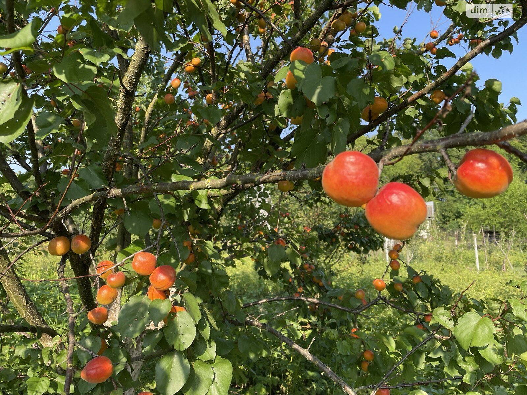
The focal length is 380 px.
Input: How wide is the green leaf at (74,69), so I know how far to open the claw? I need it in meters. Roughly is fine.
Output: 0.06 m or so.
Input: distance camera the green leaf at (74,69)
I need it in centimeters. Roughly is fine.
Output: Close to 56 cm.
